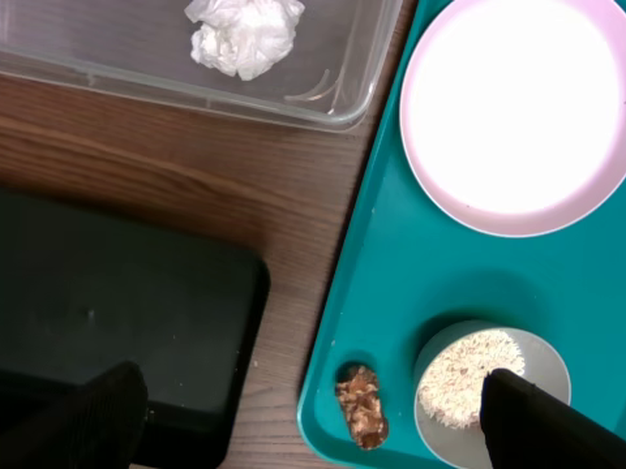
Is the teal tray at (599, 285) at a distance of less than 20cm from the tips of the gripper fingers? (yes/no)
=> no
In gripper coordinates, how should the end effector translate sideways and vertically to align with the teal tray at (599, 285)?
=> right by 9in, down by 5in
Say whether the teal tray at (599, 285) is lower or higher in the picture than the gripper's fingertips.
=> higher
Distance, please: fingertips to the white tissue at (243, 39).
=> about 10in
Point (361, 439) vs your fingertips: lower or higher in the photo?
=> lower
